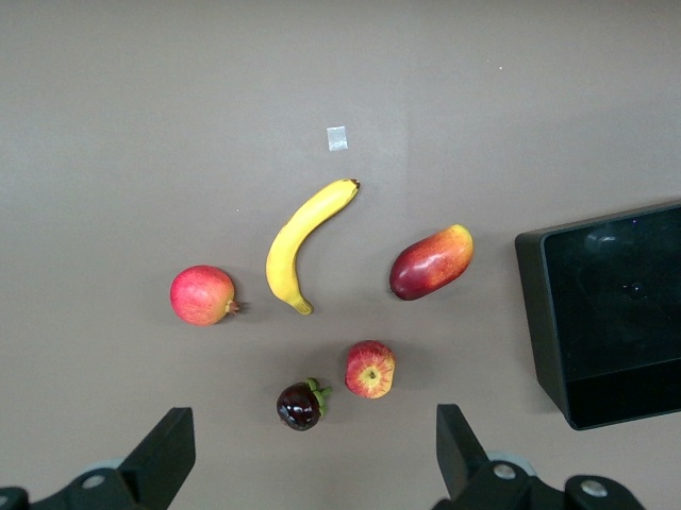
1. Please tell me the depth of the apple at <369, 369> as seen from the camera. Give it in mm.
512 mm
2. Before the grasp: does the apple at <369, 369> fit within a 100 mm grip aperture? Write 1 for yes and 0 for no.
1
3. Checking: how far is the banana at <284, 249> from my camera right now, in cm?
52.2 cm
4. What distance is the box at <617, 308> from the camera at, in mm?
559 mm
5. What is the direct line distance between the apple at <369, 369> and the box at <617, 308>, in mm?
353 mm
